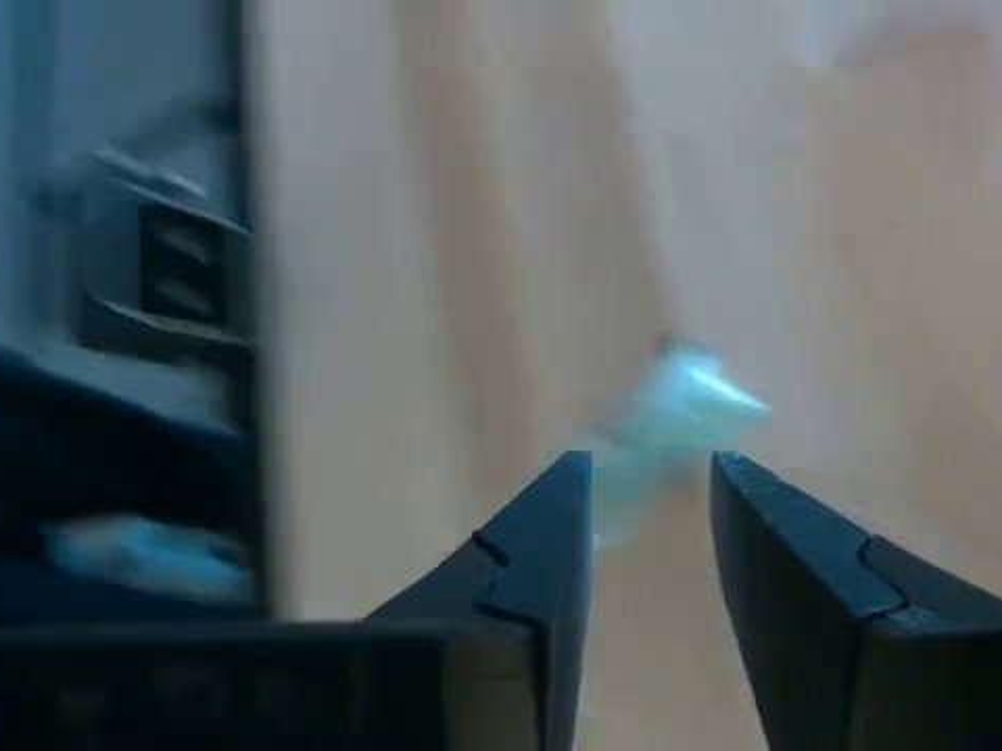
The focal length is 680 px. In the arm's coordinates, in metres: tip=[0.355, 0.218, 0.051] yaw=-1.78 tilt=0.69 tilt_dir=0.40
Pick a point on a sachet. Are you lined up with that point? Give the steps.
Sachet: pixel (673, 407)
Going straight down, the gripper lands at: (749, 491)
Error right in the picture ≈ -0.015 m
Error up in the picture ≈ 0.019 m
Picture right, in the arm's axes = (cos(yaw), sin(yaw)) = (cos(-1.78), sin(-1.78)) = (-0.208, -0.978)
Picture up, in the arm's axes = (-sin(yaw), cos(yaw)) = (0.978, -0.208)
Move = error right × picture right + error up × picture up = -0.015 × (-0.208, -0.978) + 0.019 × (0.978, -0.208) = (0.022, 0.011) m
Goal = tip + move = (0.355, 0.218) + (0.022, 0.011) = (0.377, 0.229) m
Length of the move = √(0.022² + 0.011²) = 0.025 m
Lined up (within 0.02 m)? 0.025 ≥ 0.02, so no
